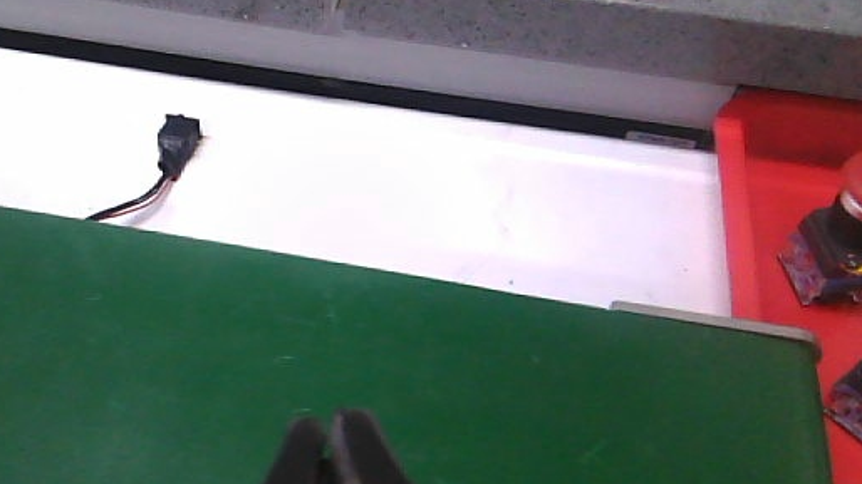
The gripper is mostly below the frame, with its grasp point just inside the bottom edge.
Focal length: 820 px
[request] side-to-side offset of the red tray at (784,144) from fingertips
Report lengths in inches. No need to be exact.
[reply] right 10 in
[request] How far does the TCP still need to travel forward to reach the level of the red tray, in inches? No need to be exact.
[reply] 14 in
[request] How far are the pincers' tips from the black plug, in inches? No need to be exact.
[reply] 15 in
